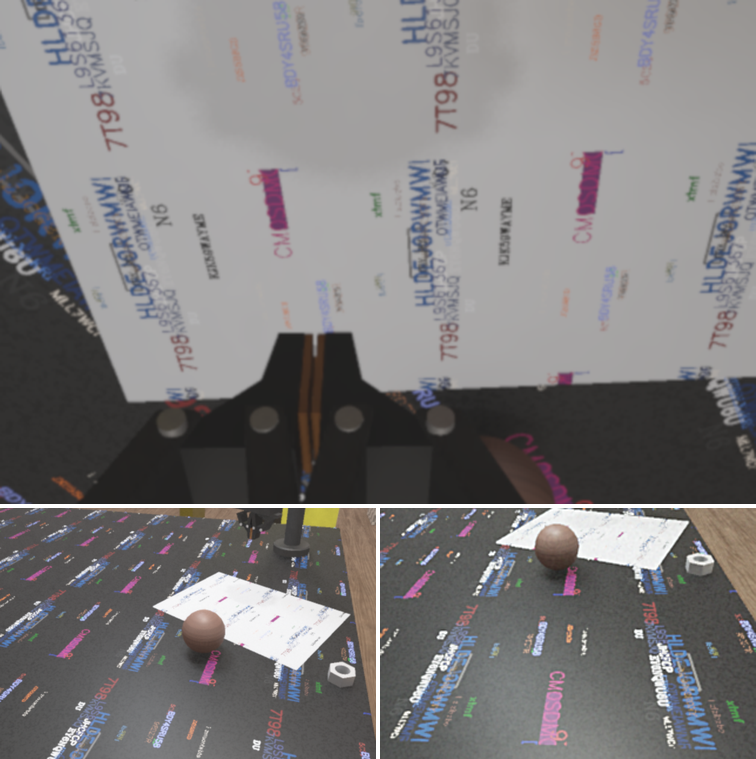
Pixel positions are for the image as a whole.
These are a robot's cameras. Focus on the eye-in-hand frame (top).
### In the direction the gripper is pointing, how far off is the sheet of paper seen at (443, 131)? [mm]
117 millimetres

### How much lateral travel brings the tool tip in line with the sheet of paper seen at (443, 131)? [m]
right: 0.036 metres

